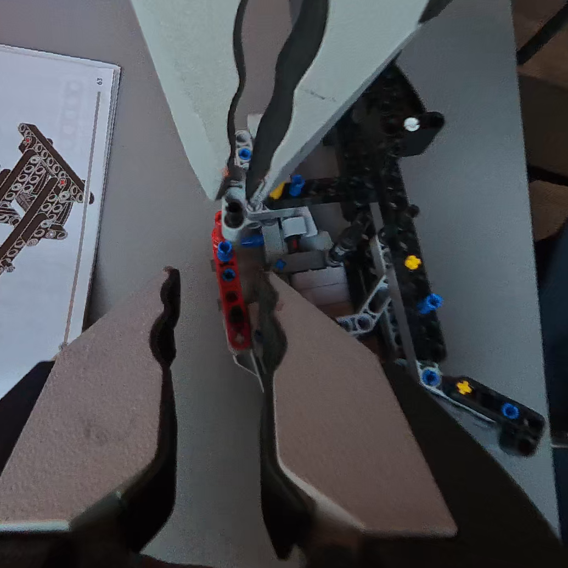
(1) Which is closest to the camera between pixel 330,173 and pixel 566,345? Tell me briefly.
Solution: Of pixel 330,173 and pixel 566,345, the lower depth value goes to pixel 330,173.
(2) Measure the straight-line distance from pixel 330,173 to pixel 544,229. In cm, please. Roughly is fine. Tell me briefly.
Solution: In the real scene, pixel 330,173 and pixel 544,229 are separated by 125cm, point to point.
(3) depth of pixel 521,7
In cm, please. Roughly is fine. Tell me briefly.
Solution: The estimated depth of pixel 521,7 from the camera is 173cm.
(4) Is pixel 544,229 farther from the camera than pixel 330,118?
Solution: Yes.
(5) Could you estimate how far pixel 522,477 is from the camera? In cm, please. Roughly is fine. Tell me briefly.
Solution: The range from the camera to pixel 522,477 is 22cm.
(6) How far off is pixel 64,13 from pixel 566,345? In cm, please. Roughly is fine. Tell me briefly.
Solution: Pixel 566,345 and pixel 64,13 are 33cm apart.
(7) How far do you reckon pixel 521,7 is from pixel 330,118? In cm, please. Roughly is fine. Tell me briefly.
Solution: The actual distance between pixel 521,7 and pixel 330,118 is close to 199cm.
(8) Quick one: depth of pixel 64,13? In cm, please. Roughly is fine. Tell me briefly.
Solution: In camera coordinates, pixel 64,13 has a depth of 22cm.
